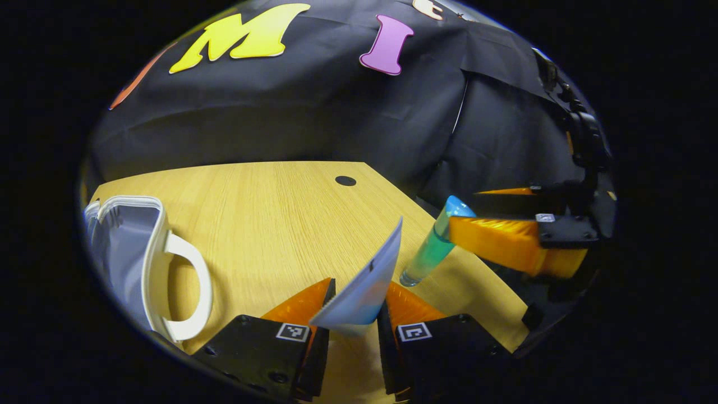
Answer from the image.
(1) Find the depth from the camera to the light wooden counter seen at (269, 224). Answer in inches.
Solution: 10.1 inches
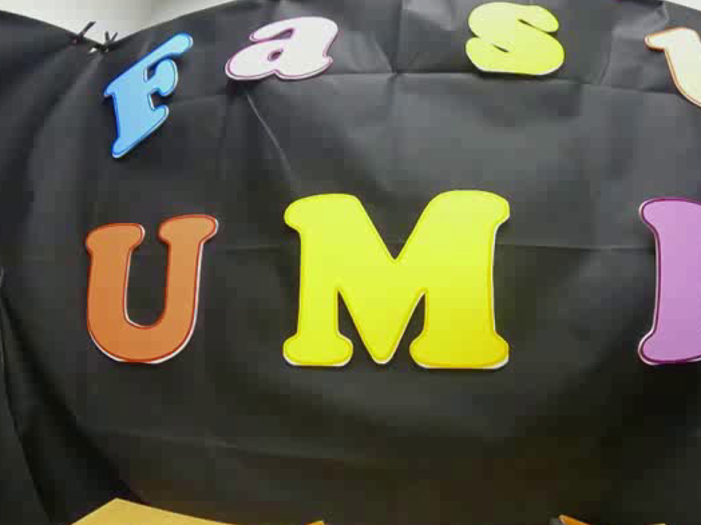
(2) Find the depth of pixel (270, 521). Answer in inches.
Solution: 24.2 inches
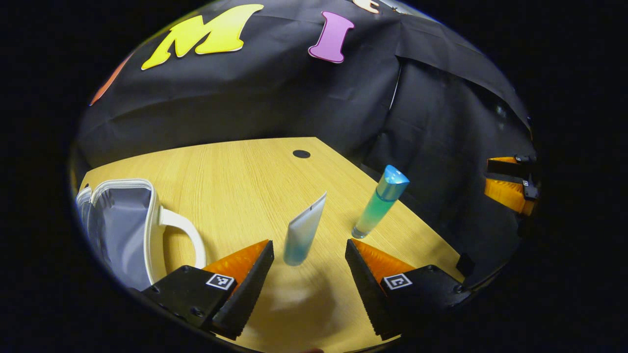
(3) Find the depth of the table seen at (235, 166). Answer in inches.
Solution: 13.6 inches
